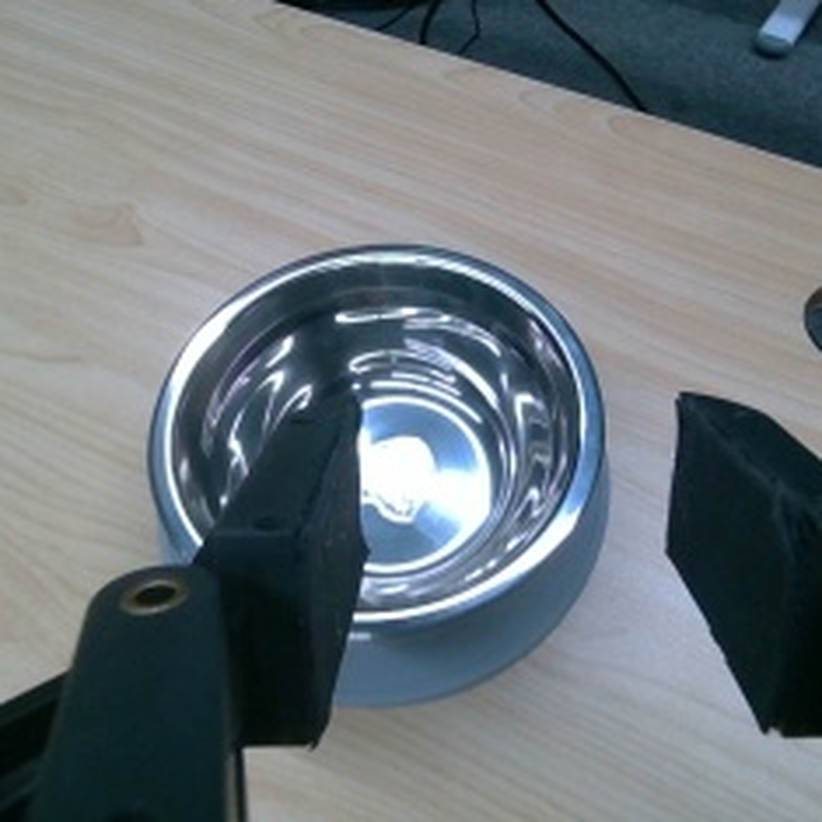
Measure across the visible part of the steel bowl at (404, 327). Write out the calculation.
Physical size: about 15.3 cm
Edges: (217, 309), (565, 606)
Size in the image = sqrt((565 - 217)^2 + (606 - 309)^2) = 458 px
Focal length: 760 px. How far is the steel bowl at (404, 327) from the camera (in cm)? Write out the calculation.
Depth = focal length * physical size / size in the image = 760 * 15.3 / 458 = 25.4 cm
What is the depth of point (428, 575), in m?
0.253
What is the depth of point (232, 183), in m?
0.364
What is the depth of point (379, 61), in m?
0.413
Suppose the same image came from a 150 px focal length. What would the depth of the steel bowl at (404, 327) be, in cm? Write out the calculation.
Depth = focal length * physical size / size in the image = 150 * 15.3 / 458 = 5.0 cm
